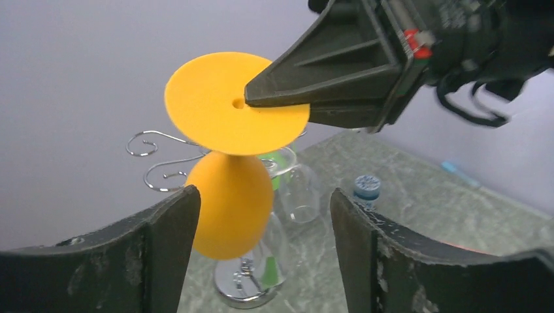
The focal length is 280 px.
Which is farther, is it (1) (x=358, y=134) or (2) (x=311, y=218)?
(1) (x=358, y=134)

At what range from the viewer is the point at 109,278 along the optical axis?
69 millimetres

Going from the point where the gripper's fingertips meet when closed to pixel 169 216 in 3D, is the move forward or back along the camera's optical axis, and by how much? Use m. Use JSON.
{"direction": "back", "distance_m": 0.043}

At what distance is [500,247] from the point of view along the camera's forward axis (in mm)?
597

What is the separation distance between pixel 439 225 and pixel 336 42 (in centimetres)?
64.4

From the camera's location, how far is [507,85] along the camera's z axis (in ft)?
0.679

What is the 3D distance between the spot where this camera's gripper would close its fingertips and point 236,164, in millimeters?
47

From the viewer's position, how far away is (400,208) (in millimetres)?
712

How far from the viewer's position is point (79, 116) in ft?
1.819

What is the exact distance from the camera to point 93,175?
61.5 cm

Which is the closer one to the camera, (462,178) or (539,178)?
(539,178)

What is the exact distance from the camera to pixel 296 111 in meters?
0.148

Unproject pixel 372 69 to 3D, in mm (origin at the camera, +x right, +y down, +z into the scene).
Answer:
(49, -46, 144)

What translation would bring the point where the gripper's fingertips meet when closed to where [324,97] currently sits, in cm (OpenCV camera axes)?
(3.2, -5.0, 0.1)

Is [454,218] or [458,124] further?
[458,124]

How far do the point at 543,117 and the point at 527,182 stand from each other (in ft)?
0.574

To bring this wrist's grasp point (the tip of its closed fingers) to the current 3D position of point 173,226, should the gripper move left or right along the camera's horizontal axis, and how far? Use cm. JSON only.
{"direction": "left", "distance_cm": 3.4}

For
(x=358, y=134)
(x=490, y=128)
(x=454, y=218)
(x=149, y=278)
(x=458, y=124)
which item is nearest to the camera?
(x=149, y=278)

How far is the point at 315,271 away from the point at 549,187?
60.7cm

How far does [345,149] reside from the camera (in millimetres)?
957

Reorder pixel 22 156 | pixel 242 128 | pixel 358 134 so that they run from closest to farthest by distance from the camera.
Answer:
pixel 242 128 → pixel 22 156 → pixel 358 134

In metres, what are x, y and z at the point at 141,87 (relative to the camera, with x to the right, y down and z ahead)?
(-0.287, -0.152, 0.597)

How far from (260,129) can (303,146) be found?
0.839 metres

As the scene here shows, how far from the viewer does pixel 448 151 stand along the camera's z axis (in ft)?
2.766

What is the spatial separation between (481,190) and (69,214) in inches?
40.00

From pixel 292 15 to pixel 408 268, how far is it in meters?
0.778

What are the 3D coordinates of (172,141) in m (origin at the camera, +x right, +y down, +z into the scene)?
(-0.255, -0.040, 0.690)
